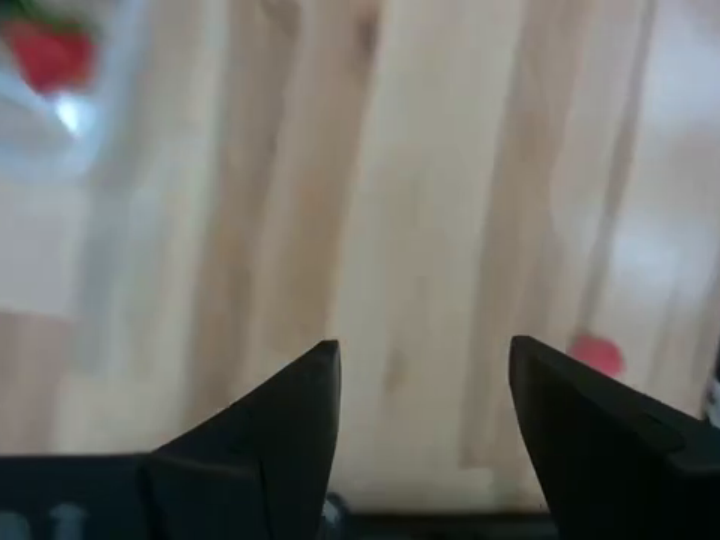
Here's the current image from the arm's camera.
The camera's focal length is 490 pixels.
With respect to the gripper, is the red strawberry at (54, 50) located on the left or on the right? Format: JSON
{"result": "left"}
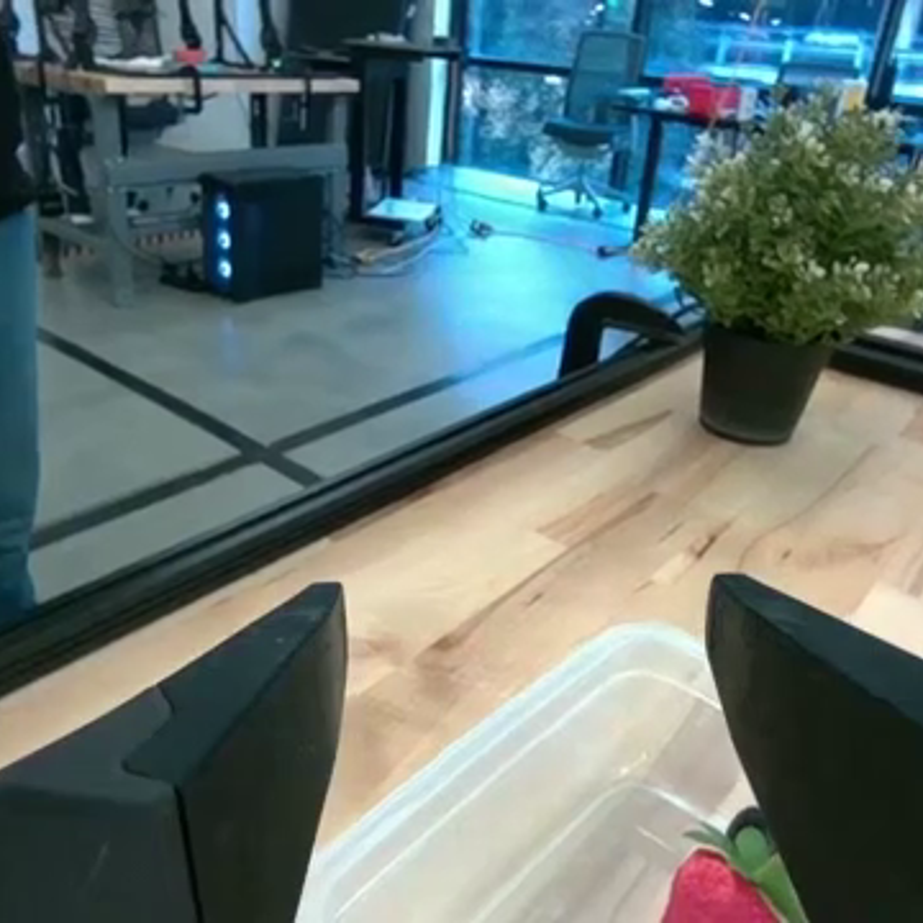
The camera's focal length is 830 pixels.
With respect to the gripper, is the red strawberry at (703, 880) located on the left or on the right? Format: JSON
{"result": "right"}
